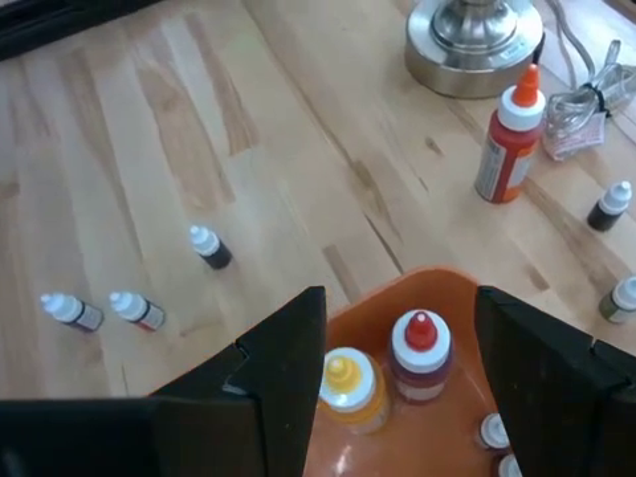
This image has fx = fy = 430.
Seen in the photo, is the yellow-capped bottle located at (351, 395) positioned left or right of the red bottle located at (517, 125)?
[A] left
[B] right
[A] left
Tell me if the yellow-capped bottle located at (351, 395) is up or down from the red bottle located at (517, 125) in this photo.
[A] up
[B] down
[B] down
